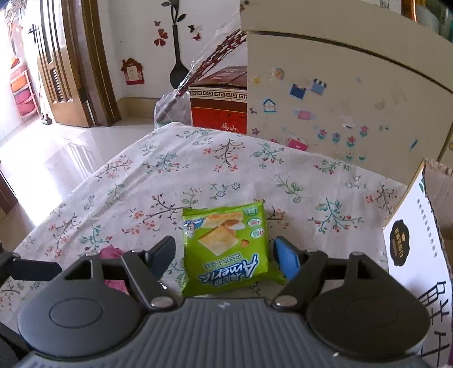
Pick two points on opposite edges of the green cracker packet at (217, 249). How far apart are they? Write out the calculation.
True size ≈ 5.4 cm
Opposite edges: (184, 252), (267, 245)
Apparent size = sqrt((267 - 184)^2 + (252 - 245)^2) = 83 px
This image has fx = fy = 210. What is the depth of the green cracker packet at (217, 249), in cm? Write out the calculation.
Distance = focal length * true size / apparent size = 210 * 5.4 / 83 = 13.7 cm
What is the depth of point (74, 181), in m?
0.703
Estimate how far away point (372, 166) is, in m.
0.214
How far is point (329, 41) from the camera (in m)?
0.158
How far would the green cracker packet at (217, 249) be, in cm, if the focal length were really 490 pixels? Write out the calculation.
Distance = focal length * true size / apparent size = 490 * 5.4 / 83 = 31.9 cm
